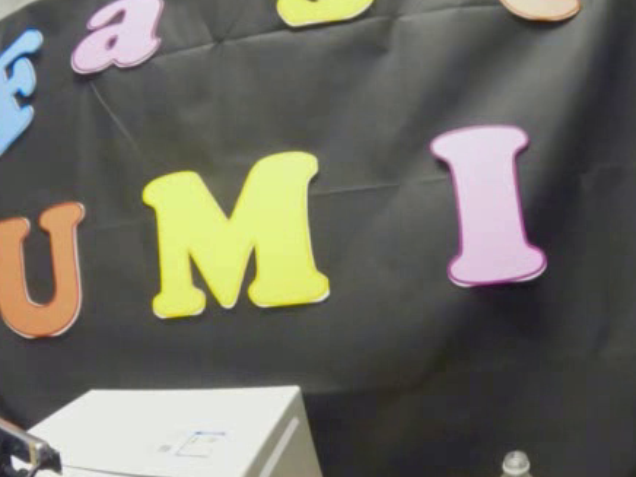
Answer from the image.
### camera to the point at (276, 37) distance pls
Give it in m. Use a full sentence.
The estimated depth of the point at (276, 37) from the camera is 0.851 metres.

### closer one? the point at (291, 397) / the point at (139, 264)
Use a full sentence.
Of the point at (139, 264) and the point at (291, 397), the one nearer the lens is the point at (291, 397).

### which one is more distant the point at (132, 133) or the point at (563, 352)
Use a full sentence.
Of the point at (132, 133) and the point at (563, 352), the one farther from the camera is the point at (132, 133).

### What's the camera depth reading for the point at (492, 463) in m? Use a full sentence.
The photo places the point at (492, 463) at a depth of 0.743 metres.

### How much distance separates the camera from the point at (594, 6) in m? Use a full sentence.
The estimated depth of the point at (594, 6) from the camera is 0.697 metres.

### Quick check: how far is the point at (594, 6) from the point at (276, 37) in m? Use a full sentence.
The point at (594, 6) and the point at (276, 37) are 0.611 metres apart.

